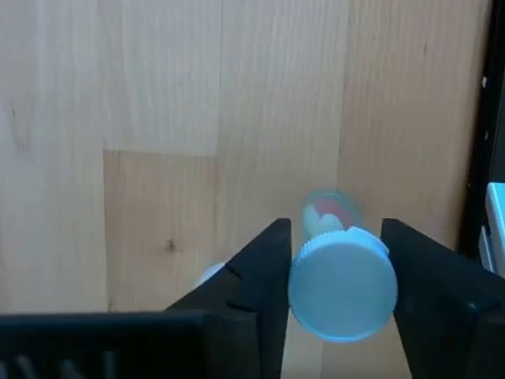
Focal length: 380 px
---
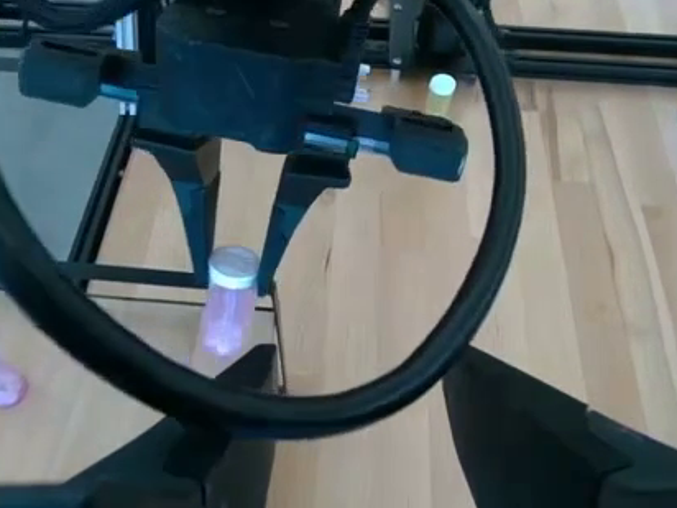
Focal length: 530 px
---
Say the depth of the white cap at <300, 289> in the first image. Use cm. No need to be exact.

Roughly 9 cm.

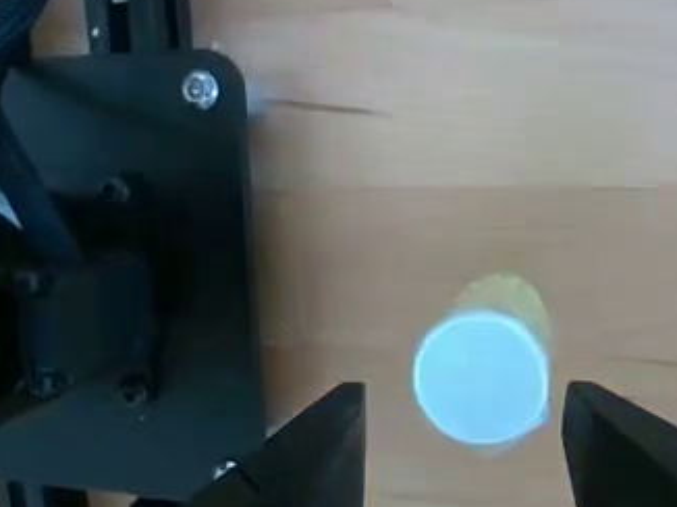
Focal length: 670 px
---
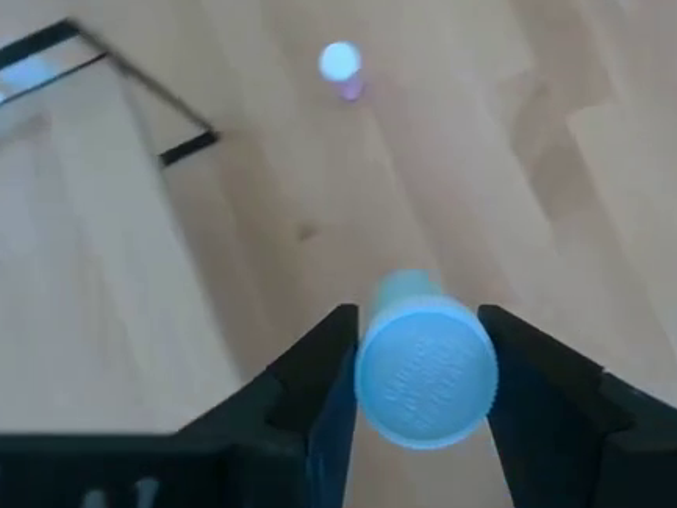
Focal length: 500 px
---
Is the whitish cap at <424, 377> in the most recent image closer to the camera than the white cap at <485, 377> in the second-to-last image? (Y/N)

Y.

